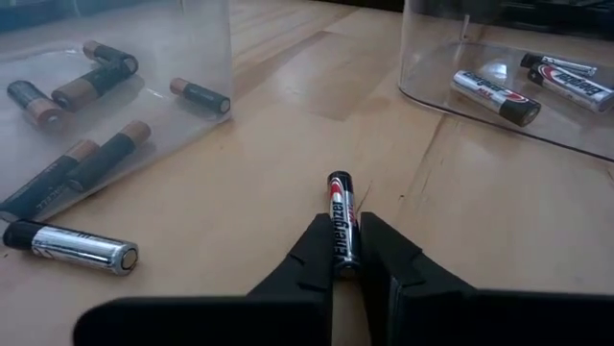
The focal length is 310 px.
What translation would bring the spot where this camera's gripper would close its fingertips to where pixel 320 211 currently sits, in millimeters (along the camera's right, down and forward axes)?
(-5, -5, 16)

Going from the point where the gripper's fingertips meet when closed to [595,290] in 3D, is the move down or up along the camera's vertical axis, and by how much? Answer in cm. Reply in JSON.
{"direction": "down", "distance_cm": 1.9}

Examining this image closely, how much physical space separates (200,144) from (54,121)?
0.08 meters

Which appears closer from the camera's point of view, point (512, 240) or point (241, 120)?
point (512, 240)

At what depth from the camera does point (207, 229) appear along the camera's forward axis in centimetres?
11.8

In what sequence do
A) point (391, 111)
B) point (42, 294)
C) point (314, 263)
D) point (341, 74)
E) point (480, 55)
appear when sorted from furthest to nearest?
1. point (480, 55)
2. point (341, 74)
3. point (391, 111)
4. point (42, 294)
5. point (314, 263)

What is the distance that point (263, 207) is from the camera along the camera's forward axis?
126 millimetres

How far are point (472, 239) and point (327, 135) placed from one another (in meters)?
0.09

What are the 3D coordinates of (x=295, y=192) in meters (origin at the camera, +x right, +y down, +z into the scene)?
(-0.006, 0.007, 0.133)

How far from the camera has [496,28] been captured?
0.32 meters

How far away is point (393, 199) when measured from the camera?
0.429 ft

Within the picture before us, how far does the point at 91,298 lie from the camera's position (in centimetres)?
9.6

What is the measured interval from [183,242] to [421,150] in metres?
0.12

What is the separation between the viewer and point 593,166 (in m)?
0.15

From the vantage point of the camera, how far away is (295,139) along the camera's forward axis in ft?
0.54

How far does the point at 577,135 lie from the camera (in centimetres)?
16.8

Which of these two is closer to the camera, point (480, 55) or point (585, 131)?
point (585, 131)

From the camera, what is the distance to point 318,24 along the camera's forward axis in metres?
0.32

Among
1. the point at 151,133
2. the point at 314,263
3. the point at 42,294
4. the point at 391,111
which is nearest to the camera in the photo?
the point at 314,263

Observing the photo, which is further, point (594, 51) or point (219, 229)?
point (594, 51)

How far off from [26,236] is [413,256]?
0.12 metres

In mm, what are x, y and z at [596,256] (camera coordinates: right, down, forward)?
(103, 29, 111)

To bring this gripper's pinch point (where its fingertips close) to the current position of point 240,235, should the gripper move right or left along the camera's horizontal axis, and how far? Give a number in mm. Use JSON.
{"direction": "left", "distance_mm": 36}

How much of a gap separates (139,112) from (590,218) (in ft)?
0.73

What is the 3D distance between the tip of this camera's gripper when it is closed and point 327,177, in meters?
0.04

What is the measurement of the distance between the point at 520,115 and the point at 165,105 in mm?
201

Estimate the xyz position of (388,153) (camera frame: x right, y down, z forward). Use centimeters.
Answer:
(3.9, -1.1, 15.5)
